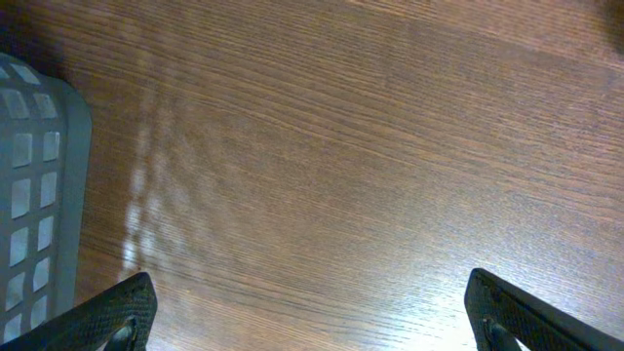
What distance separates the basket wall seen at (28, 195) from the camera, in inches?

8.5 in

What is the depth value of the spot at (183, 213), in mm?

286 mm

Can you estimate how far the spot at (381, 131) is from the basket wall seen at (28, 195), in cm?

26.0 cm

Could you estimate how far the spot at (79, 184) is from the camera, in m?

0.280 m

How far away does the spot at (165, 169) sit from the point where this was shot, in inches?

11.0 in

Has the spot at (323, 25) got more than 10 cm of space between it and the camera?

yes

